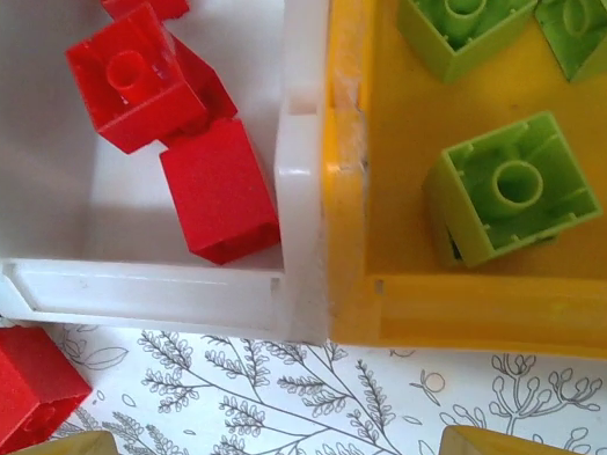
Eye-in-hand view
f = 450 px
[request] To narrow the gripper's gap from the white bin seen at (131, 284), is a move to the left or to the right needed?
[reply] Left
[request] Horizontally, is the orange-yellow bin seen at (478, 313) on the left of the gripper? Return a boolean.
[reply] False
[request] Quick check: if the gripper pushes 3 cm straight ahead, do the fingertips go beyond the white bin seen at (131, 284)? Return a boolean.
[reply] False
